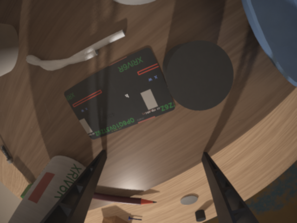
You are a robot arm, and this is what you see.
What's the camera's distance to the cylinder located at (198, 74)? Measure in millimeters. 69 millimeters
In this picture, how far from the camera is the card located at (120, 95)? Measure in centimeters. 11.6 centimeters
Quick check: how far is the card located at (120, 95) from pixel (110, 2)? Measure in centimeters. 7.5 centimeters
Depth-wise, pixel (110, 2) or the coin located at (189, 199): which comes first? pixel (110, 2)
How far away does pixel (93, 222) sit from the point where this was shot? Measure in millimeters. 234 millimeters
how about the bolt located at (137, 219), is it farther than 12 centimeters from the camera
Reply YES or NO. YES
